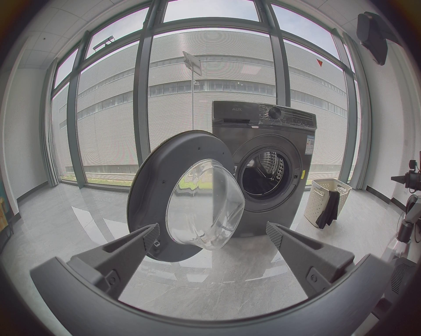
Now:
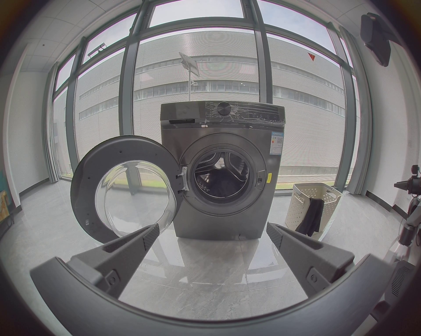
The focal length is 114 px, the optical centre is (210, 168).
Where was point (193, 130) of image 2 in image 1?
[246, 131]
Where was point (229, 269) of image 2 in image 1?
[270, 260]
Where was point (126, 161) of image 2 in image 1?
[202, 159]
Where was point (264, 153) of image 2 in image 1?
[301, 153]
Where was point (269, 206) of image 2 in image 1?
[300, 200]
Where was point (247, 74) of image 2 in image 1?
[265, 77]
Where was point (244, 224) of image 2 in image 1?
[278, 218]
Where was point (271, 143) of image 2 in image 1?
[306, 145]
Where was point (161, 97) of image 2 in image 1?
[180, 94]
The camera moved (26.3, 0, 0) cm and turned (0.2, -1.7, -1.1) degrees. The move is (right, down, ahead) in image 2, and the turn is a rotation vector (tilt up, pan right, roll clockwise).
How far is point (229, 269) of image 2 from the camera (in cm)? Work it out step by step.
Same point in image 1: (270, 260)
Lens distortion: too large to triangulate
Estimated depth ~ 50.3 cm
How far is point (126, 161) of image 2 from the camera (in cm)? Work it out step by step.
Same point in image 1: (202, 159)
Lens distortion: too large to triangulate
Estimated depth ~ 32.2 cm
